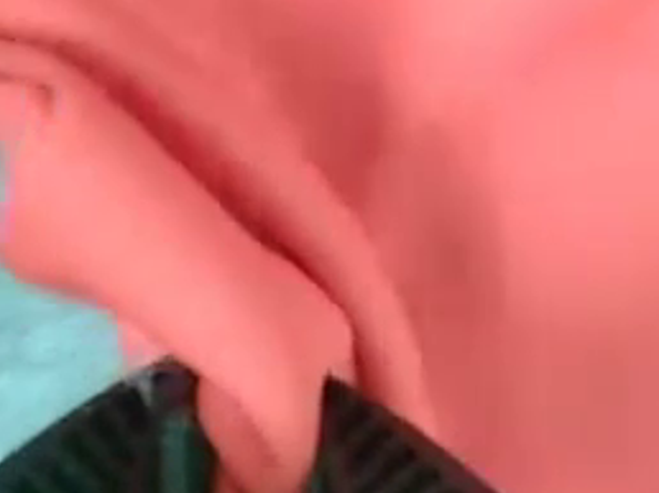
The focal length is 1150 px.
[request] Checking: how far is the rumpled red shirt at (634,100) from my camera right now?
[reply] 149 mm.
[request] Checking: how far is the spot at (588,458) from my camera right now?
[reply] 170 mm.
[request] Checking: how far is the spot at (586,468) from my camera right now?
[reply] 170 mm.
[request] Checking: how far is the spot at (537,88) from my camera right now?
[reply] 147 mm.
[request] Checking: how far is the spot at (90,62) from my camera right now?
[reply] 138 mm.
[request] Checking: how far is the spot at (287,70) from my camera right now?
[reply] 144 mm.
[request] What is the depth value of the spot at (448,144)?
[reply] 150 mm.
[request] Check whether the distance from the camera to the spot at (591,289) exceeds 200 mm.
[reply] No.
